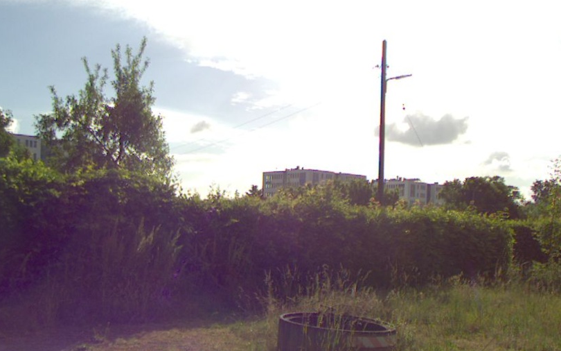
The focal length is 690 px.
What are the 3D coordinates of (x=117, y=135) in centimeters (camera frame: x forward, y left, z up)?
(1739, 421, 99)

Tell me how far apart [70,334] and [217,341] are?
176cm

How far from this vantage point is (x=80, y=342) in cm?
732

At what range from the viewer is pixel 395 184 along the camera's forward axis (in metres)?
44.8

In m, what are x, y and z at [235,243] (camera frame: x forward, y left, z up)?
(12.75, 0.85, -1.21)

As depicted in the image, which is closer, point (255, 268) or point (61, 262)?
point (61, 262)

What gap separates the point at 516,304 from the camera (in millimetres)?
13362

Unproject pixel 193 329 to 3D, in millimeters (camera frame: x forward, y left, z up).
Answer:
(8636, 1118, -1887)

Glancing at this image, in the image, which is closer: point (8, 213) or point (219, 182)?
point (8, 213)

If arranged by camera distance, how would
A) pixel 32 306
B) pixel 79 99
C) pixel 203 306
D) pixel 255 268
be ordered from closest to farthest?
pixel 32 306 → pixel 203 306 → pixel 255 268 → pixel 79 99

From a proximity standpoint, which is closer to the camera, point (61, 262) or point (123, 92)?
point (61, 262)

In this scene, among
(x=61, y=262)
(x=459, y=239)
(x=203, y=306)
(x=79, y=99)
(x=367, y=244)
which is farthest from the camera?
(x=459, y=239)

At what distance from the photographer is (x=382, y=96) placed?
25295 mm

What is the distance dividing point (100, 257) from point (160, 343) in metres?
3.30

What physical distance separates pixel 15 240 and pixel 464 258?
13.1 m

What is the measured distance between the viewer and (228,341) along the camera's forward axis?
25.7ft

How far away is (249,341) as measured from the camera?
24.3 feet

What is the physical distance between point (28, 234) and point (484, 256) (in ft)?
47.1

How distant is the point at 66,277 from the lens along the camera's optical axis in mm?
9648

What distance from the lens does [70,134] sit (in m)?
17.3

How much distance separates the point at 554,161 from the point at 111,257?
12359 mm

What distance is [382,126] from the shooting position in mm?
25197

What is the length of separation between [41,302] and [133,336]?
1.97 meters
